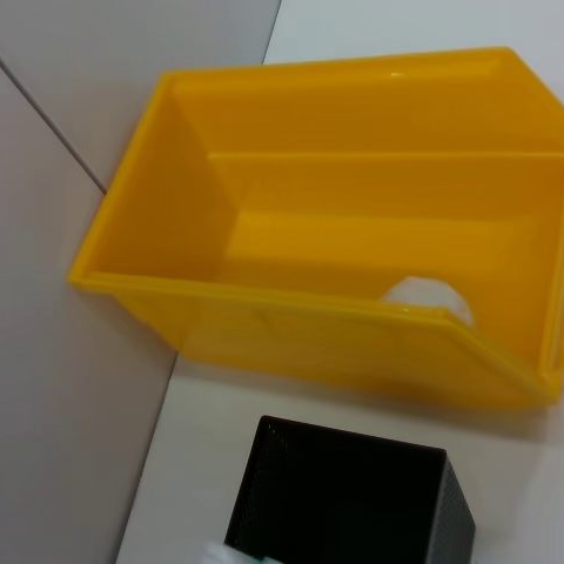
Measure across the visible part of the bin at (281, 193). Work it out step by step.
Actual size ≈ 16.7 cm
Edge pixels: (310, 378), (350, 60)
Size in pixels = sqrt((350 - 310)^2 + (378 - 60)^2) = 321 px
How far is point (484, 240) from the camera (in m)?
0.408
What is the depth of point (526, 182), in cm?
37.1
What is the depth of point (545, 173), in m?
0.360
